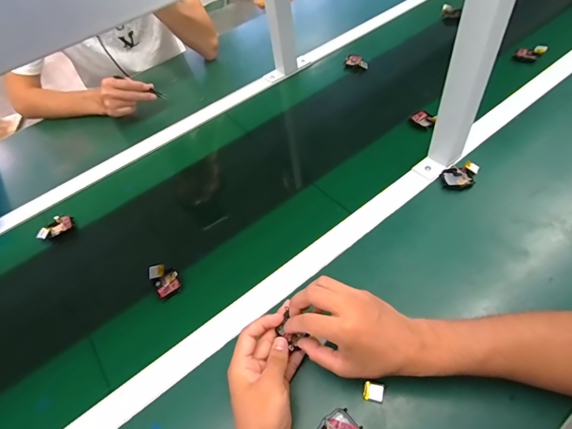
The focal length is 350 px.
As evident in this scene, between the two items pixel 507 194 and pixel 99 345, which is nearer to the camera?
pixel 99 345

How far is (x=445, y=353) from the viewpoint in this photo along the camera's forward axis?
0.34 m

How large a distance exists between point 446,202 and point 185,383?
0.44 metres

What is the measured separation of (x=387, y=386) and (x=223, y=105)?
62.4cm

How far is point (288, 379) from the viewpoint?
396 mm

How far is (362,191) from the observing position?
2.467ft

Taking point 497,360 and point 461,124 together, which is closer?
point 497,360

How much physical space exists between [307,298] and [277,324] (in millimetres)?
54

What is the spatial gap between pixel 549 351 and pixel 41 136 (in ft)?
3.28

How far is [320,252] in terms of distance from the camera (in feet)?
1.71

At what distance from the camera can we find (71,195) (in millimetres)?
627

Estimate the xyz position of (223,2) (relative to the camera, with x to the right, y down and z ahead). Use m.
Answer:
(-0.435, -1.474, 2.427)

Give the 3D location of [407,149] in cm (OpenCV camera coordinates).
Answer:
(23.4, -12.4, 67.4)

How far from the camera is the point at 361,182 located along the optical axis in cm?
74.7

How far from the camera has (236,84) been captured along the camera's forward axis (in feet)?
2.69

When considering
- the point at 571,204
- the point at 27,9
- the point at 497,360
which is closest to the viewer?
the point at 27,9

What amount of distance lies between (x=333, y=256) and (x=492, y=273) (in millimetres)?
208

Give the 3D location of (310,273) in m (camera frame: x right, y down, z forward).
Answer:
(0.034, 0.084, 0.496)

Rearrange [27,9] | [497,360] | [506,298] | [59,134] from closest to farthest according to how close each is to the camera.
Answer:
[27,9], [497,360], [506,298], [59,134]

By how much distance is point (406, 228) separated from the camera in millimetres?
514

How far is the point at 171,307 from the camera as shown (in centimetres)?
48.8

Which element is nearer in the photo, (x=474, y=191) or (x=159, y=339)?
(x=159, y=339)

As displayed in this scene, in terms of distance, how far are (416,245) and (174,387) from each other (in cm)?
37.0
